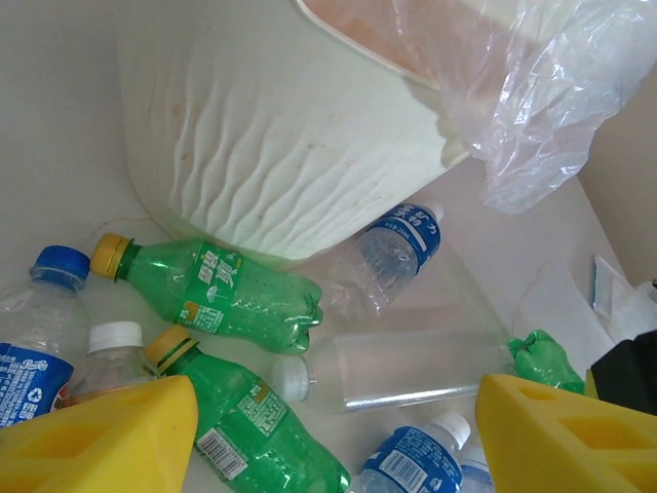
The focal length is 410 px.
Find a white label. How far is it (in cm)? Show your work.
Location: (213, 444)
Edges: (204, 434), (239, 473)
Apparent size = √((239 - 204)² + (473 - 434)²) = 52 px
Actual size ≈ 3.1 cm
Depth = focal length × actual size / apparent size = 410 × 3.1 / 52 = 24.4 cm
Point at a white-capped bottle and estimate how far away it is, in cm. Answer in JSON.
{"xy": [414, 461], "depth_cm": 28.2}
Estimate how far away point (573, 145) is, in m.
0.159
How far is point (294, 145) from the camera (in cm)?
18.3
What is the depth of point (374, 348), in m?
0.309
